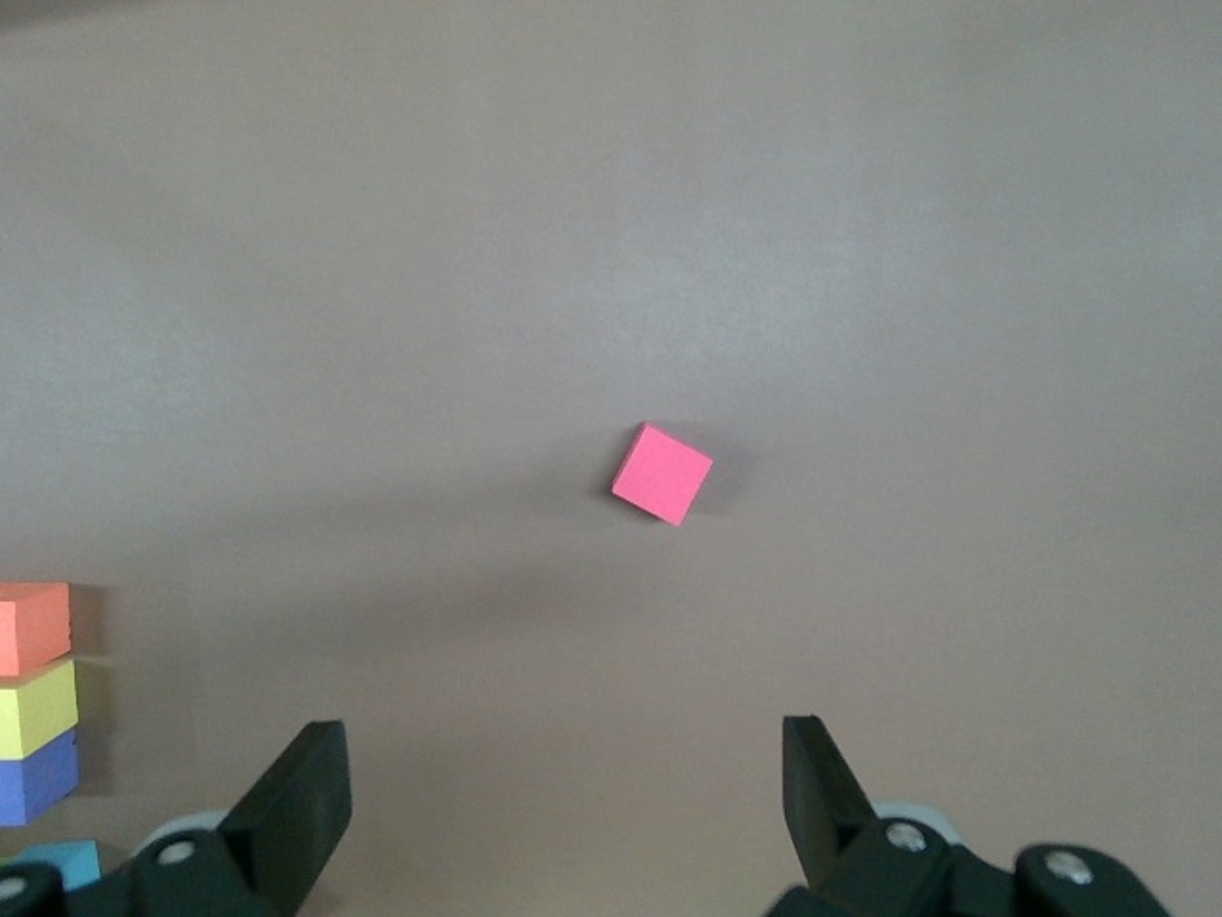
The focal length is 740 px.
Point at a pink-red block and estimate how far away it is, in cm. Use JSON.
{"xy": [35, 639], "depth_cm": 60.9}
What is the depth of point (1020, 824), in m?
0.68
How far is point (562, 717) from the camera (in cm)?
66.3
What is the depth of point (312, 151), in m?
0.61
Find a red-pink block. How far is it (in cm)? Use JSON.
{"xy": [659, 478], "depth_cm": 58.2}
